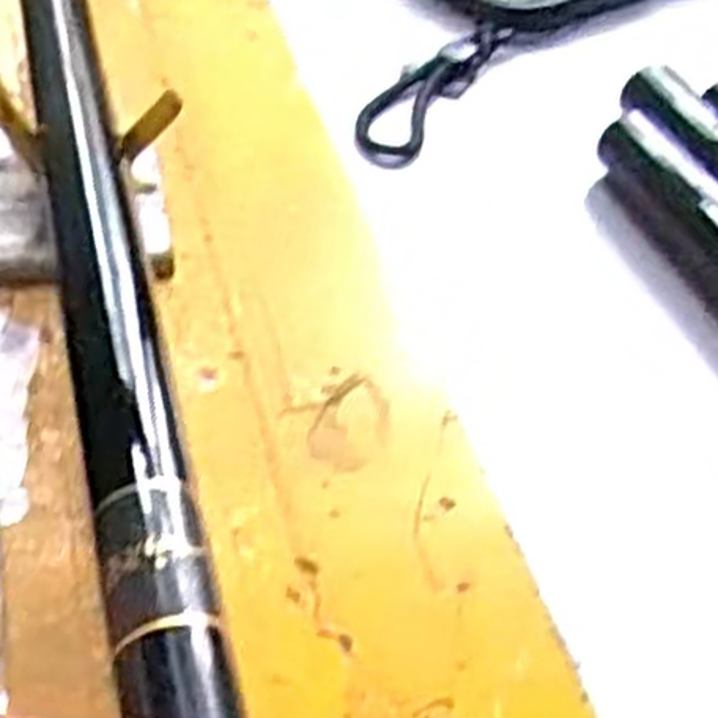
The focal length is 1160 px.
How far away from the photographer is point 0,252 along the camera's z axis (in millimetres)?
314

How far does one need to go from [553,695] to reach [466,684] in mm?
18

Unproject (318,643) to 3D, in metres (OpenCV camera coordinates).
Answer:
(-0.008, 0.058, 0.242)

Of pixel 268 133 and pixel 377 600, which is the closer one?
pixel 377 600

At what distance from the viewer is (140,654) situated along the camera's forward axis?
198 mm

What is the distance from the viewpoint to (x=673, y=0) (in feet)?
1.585

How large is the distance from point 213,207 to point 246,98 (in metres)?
0.066

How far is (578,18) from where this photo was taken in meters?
0.455

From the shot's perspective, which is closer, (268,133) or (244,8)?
(268,133)

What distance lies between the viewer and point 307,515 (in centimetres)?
26.6

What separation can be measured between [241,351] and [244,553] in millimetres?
63

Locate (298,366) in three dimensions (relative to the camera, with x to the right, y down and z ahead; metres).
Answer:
(-0.016, 0.002, 0.300)

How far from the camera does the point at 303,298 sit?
317 millimetres

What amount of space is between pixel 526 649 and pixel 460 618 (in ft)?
0.050

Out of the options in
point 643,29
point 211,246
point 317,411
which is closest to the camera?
point 317,411

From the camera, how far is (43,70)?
35.1 centimetres

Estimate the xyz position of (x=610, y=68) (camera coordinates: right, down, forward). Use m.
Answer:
(0.101, -0.117, 0.467)

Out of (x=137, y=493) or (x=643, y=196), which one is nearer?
(x=137, y=493)

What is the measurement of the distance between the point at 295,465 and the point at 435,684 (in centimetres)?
6.4

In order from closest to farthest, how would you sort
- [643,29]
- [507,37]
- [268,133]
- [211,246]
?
[211,246] < [268,133] < [507,37] < [643,29]

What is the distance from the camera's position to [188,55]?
415 mm

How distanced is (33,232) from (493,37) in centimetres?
19.4

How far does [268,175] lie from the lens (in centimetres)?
35.8
